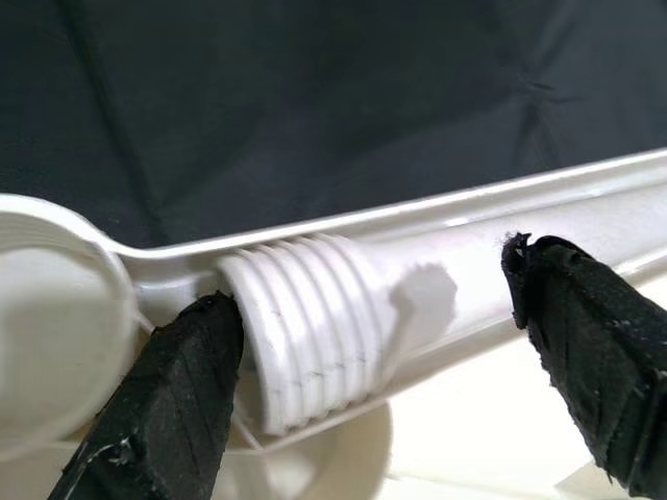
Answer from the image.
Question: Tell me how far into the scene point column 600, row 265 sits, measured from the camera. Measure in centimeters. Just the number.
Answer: 8.0

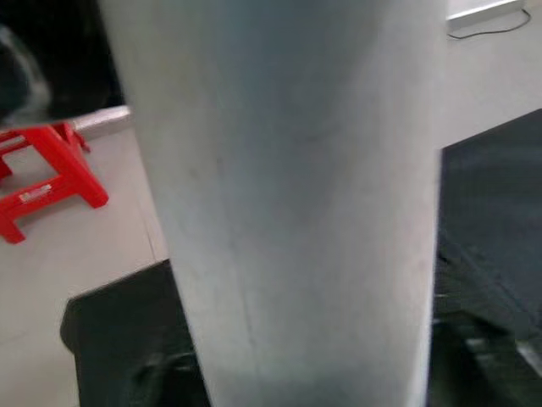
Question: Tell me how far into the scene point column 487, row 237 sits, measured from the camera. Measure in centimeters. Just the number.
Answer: 25.0

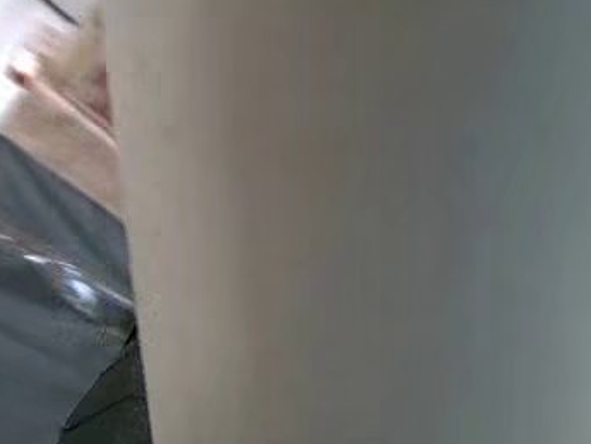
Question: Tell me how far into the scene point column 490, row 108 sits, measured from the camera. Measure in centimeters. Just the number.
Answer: 4.0

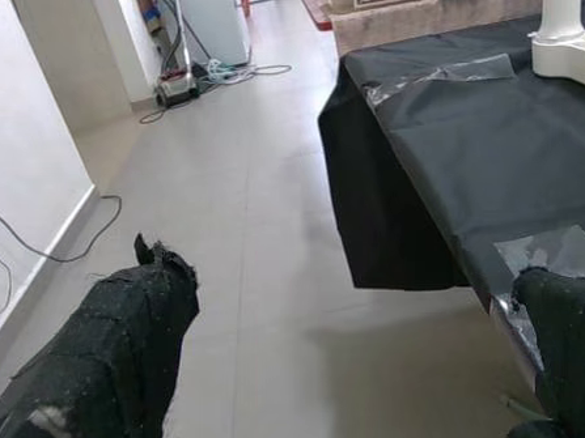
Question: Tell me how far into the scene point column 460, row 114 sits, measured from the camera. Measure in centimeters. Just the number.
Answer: 54.3

